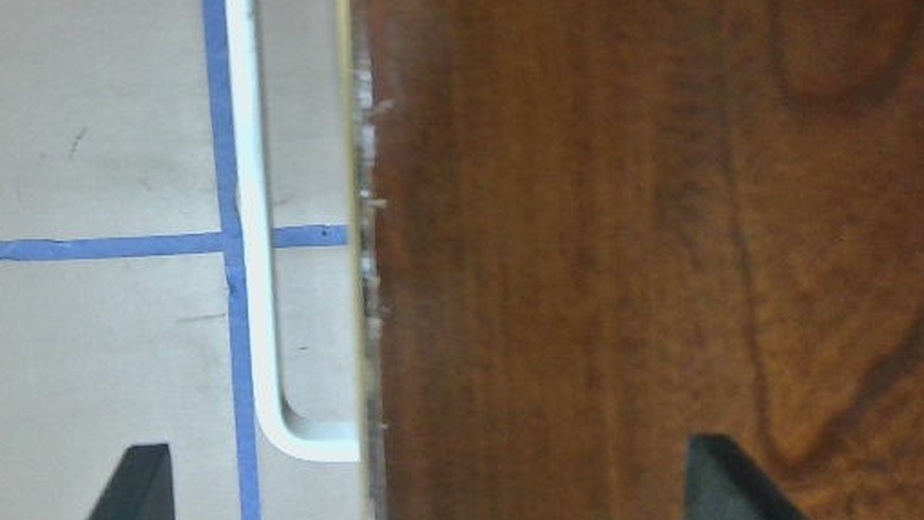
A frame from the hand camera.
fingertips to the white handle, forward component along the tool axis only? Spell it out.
ninety-three millimetres

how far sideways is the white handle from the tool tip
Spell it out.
twenty-nine millimetres left

